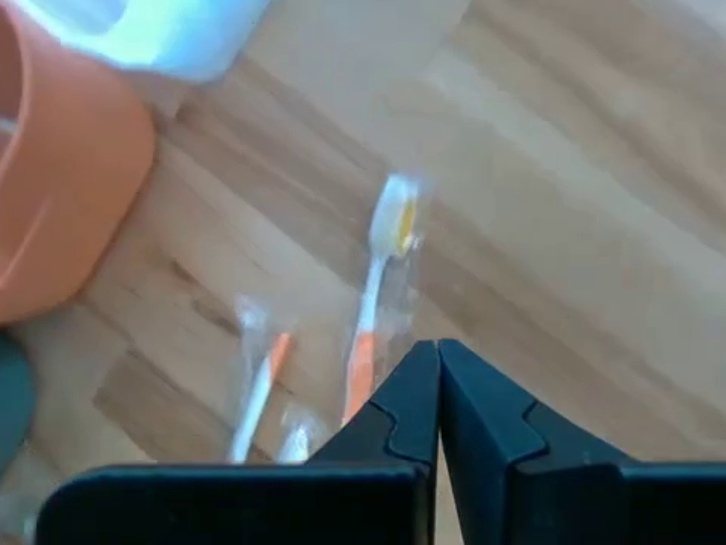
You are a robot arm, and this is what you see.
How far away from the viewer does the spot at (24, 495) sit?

270 mm

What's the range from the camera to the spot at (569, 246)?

186 mm

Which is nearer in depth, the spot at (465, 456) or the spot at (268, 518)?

the spot at (268, 518)

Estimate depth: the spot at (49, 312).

259 mm

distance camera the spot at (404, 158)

204 mm

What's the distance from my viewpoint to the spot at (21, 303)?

211 mm

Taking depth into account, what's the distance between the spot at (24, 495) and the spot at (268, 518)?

308 mm

